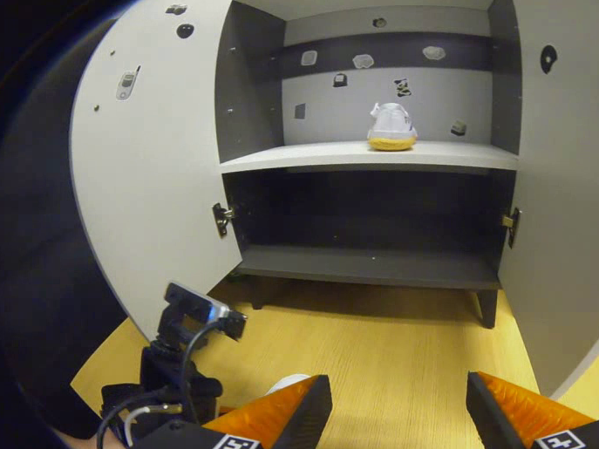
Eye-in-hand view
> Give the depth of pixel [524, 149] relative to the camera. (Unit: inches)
roughly 9 in
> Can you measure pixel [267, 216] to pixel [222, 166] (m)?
roughly 0.20 m
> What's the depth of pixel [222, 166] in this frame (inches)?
roughly 19 in
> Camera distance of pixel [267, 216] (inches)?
roughly 25 in
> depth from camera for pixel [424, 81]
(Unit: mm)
roughly 490 mm
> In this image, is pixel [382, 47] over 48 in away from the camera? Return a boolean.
false
